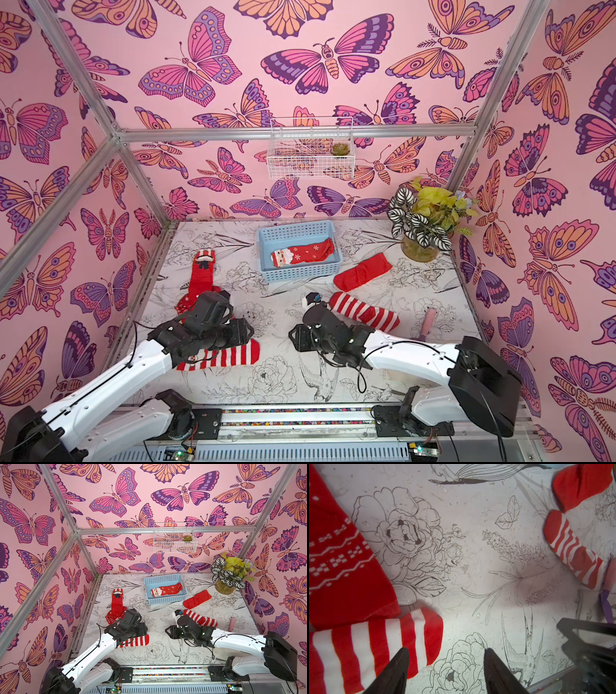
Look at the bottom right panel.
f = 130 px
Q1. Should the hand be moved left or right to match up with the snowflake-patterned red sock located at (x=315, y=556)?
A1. That's left.

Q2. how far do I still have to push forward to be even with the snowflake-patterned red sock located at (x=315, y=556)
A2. About 60 mm, forward only.

